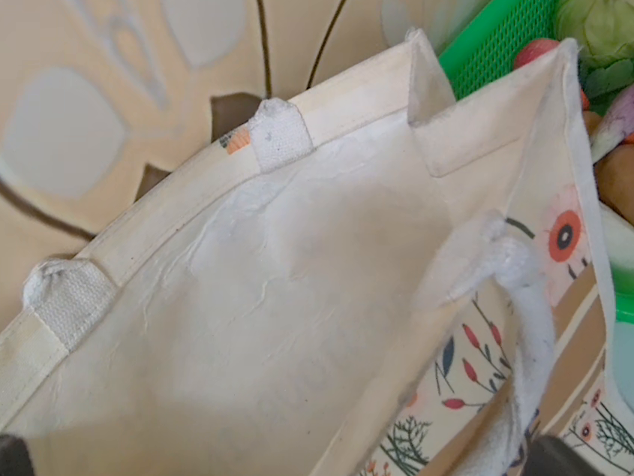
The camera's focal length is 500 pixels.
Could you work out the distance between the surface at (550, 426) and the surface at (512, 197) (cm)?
roughly 15.9 centimetres
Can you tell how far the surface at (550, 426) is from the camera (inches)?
12.6 inches.
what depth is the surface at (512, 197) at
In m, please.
The surface at (512, 197) sits about 0.227 metres away.
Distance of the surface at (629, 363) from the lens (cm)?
Around 41.3 centimetres.
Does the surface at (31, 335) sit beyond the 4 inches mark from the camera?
Yes
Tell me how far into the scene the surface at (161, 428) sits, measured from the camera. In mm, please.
321 millimetres.
